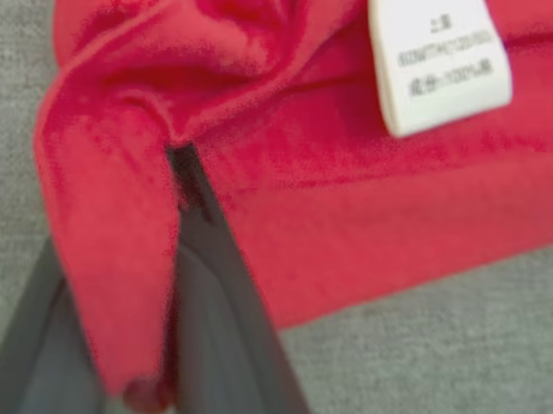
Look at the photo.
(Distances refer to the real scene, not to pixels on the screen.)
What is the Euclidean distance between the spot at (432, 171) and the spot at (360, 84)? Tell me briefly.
About 0.02 meters apart.
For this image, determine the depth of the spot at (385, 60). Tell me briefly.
Approximately 0.09 meters.
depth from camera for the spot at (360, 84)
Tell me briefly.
About 0.10 meters.
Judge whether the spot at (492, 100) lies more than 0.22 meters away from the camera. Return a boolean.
false
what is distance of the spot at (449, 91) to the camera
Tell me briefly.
Roughly 0.10 meters.
